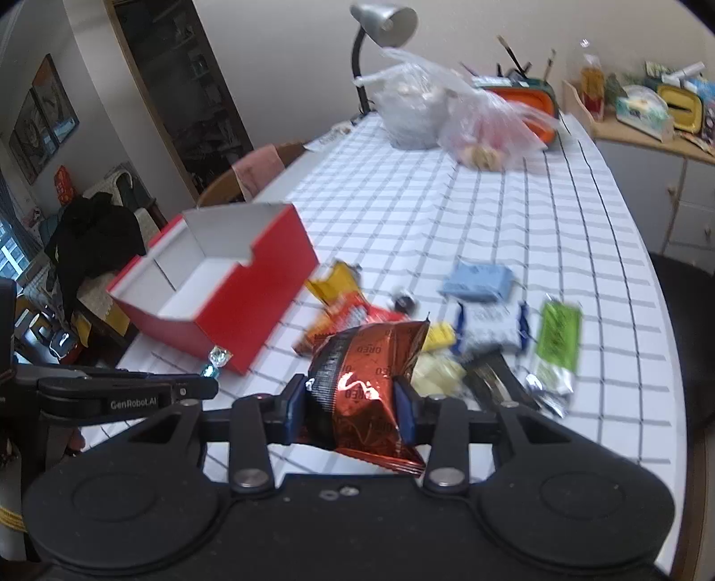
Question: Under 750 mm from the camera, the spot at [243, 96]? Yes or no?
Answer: No

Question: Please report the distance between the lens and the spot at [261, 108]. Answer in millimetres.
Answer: 1173 mm

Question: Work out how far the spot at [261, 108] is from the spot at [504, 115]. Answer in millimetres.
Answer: 1061 mm

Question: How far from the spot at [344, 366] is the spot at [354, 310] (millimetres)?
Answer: 213 mm

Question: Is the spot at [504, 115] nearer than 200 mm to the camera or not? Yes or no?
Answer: No

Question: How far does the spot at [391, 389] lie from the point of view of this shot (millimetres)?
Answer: 128 mm

